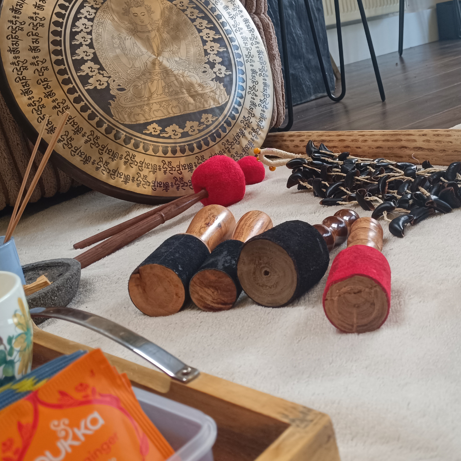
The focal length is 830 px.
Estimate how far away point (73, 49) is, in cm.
95.1
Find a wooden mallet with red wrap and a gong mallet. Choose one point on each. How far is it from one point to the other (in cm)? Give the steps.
Wooden mallet with red wrap: pixel (359, 280), depth ≈ 59.6 cm
Gong mallet: pixel (207, 189), depth ≈ 94.6 cm
Offset across the image ≈ 17.0 cm
Depth offset = 94.6 - 59.6 = 35.0 cm
Total distance = √(offset across the image² + depth offset²) = √(17.0² + 35.0²) = 38.9 cm
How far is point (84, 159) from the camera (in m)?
0.93
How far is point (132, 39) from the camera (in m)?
1.00
